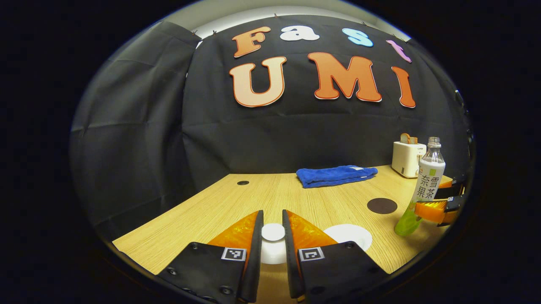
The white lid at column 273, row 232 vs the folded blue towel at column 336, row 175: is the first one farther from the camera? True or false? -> false
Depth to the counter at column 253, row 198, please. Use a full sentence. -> Seen from the camera, the counter at column 253, row 198 lies at a depth of 45.6 cm.
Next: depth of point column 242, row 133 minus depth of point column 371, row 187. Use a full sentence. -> The camera's distance to point column 242, row 133 is greater than its distance to point column 371, row 187 by 31.2 cm.
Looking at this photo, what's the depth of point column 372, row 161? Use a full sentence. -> The range from the camera to point column 372, row 161 is 58.1 cm.
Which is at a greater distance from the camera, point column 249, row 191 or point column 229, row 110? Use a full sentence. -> Between point column 249, row 191 and point column 229, row 110, the more distant from the lens is point column 229, row 110.
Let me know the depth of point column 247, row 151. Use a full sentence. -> From where the picture was taken, point column 247, row 151 is about 72.8 cm away.
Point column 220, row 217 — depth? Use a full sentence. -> Point column 220, row 217 has a depth from the camera of 32.3 cm.
